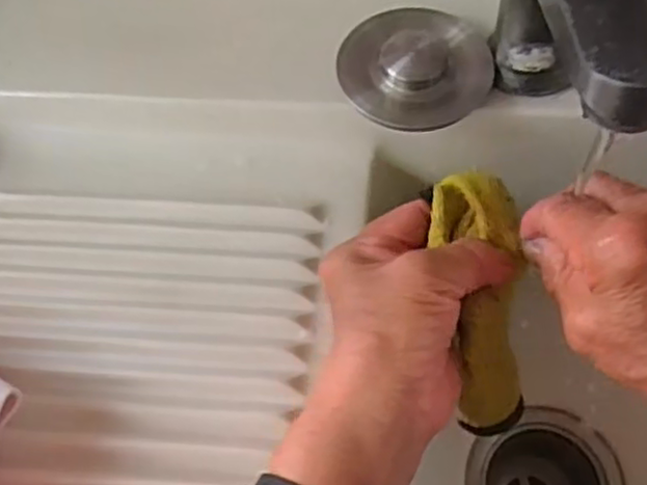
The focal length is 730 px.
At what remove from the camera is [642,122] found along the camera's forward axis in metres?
0.23

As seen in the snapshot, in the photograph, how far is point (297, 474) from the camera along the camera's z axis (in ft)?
0.88

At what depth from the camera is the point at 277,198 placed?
1.319ft

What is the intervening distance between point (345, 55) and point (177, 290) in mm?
153

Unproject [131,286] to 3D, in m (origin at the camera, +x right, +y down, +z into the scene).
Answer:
(-0.098, 0.022, 0.375)

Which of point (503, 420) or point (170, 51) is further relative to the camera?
point (170, 51)

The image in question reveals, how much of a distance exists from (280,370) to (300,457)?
0.247 ft

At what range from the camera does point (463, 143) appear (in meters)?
0.41

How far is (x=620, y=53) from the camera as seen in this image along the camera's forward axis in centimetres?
21.8

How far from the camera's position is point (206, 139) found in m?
0.43

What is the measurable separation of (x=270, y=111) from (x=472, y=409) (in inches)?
8.28

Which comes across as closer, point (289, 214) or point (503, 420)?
point (503, 420)

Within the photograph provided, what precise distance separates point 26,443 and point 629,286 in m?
0.26

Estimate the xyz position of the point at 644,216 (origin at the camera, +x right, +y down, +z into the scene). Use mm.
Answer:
(115, -9, 257)

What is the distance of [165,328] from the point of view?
35.8 centimetres

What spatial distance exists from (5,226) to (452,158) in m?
0.25

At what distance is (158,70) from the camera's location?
1.590 ft

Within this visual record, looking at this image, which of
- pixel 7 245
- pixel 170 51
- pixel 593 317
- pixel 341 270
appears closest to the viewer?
pixel 593 317

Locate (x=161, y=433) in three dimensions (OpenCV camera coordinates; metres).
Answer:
(-0.072, 0.086, 0.330)

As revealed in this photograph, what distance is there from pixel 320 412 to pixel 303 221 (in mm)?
135

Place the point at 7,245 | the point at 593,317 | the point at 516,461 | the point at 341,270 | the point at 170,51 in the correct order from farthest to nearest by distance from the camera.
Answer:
the point at 516,461, the point at 170,51, the point at 7,245, the point at 341,270, the point at 593,317

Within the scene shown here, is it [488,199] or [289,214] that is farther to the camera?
[289,214]

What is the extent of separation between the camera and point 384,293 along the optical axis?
0.962ft
